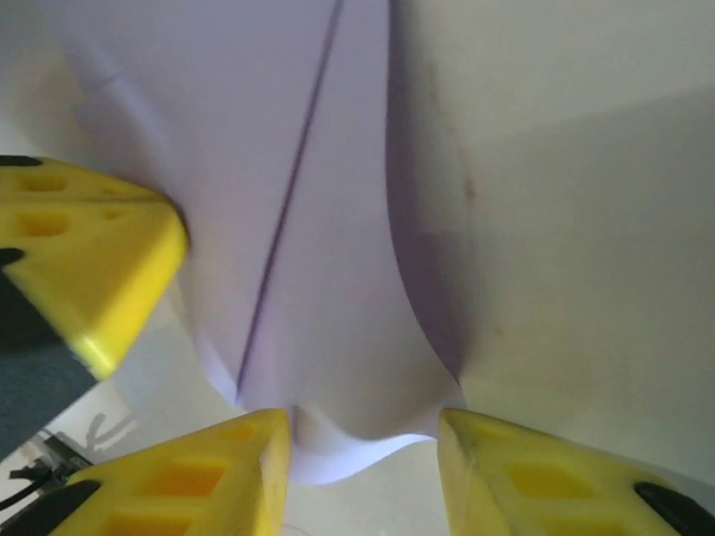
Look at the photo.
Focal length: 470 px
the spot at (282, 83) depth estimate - 0.079 metres
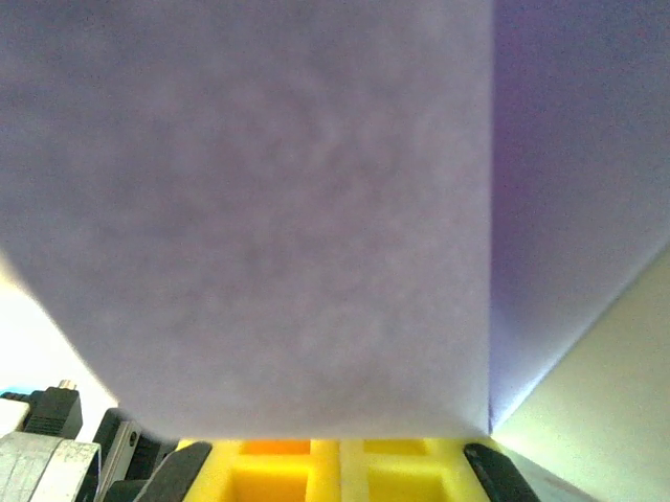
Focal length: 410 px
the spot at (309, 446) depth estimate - 0.064 metres
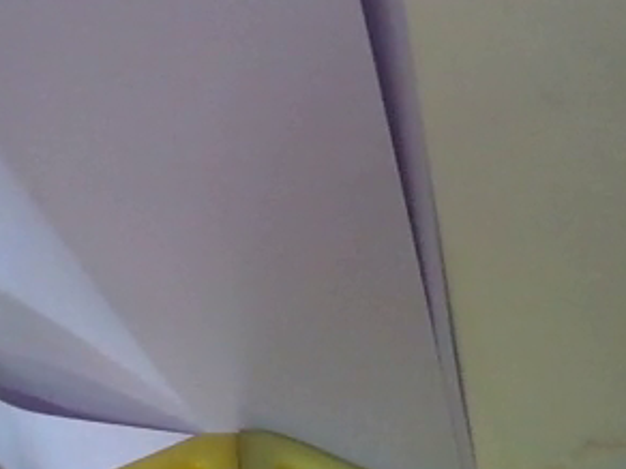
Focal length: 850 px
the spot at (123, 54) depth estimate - 0.087 metres
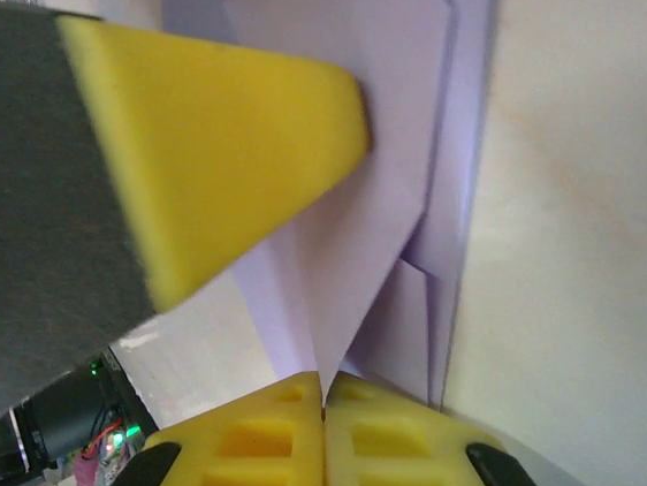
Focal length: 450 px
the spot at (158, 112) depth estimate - 0.050 metres
